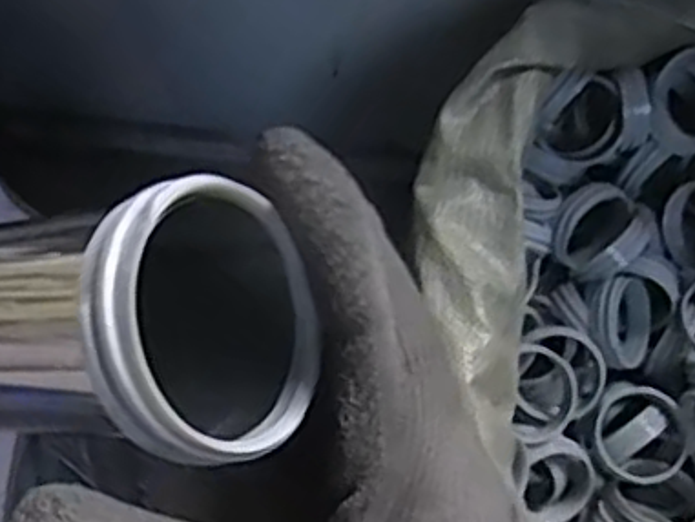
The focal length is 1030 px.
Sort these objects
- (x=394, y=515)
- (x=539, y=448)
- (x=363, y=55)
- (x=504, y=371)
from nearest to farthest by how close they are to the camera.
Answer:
(x=394, y=515) → (x=504, y=371) → (x=539, y=448) → (x=363, y=55)

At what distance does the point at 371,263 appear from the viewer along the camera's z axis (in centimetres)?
22.5

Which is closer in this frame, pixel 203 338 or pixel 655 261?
pixel 203 338

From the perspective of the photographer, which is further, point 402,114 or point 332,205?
point 402,114

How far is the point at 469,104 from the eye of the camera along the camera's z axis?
23.47 inches

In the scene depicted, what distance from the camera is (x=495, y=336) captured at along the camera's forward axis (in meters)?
0.55

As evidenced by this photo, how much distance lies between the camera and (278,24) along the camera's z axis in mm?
759

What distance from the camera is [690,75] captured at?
2.237ft

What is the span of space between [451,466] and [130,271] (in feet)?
0.25

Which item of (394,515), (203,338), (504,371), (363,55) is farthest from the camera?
(363,55)

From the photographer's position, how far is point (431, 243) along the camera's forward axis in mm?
565

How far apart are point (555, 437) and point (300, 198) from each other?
0.47 metres

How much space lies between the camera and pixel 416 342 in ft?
0.73

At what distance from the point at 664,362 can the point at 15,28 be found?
21.09 inches

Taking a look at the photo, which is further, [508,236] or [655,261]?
[655,261]

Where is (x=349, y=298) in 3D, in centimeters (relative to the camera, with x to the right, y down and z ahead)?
(0.0, 0.8, 22.2)

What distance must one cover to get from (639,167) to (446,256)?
0.660ft

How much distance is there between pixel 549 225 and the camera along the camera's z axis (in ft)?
2.20

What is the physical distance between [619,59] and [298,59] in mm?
250

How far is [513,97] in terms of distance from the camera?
0.60 metres

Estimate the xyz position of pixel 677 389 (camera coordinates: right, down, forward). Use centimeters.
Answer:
(21.8, 8.5, 68.9)

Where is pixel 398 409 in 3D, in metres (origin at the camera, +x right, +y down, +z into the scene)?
(0.011, 0.031, 0.215)

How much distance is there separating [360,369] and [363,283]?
1.8cm
